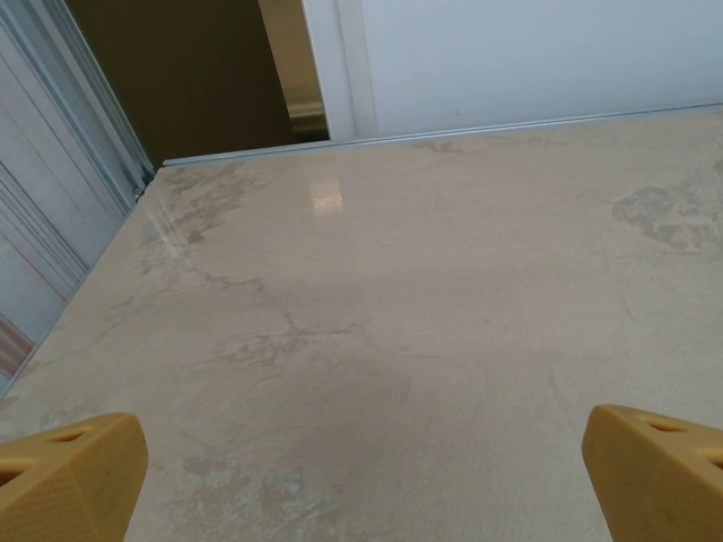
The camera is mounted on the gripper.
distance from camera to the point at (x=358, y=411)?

~25.9 centimeters.

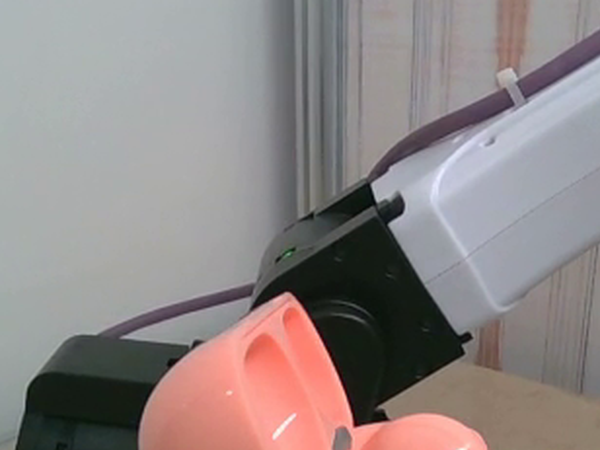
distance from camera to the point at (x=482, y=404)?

~73.6 centimeters.

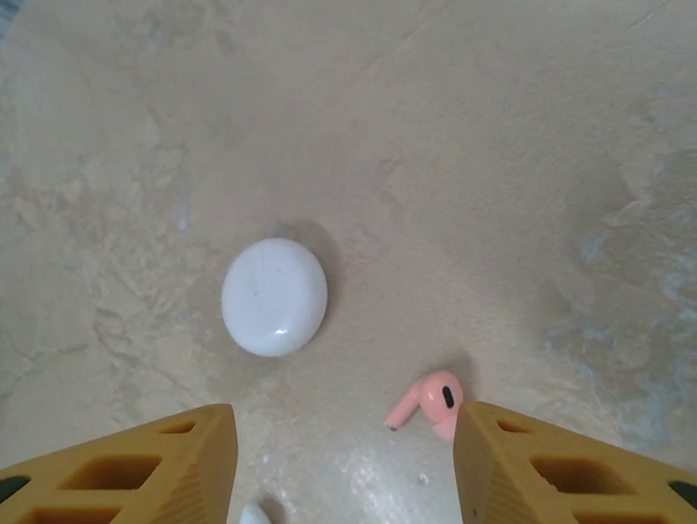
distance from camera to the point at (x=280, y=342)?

~19.0 centimeters.

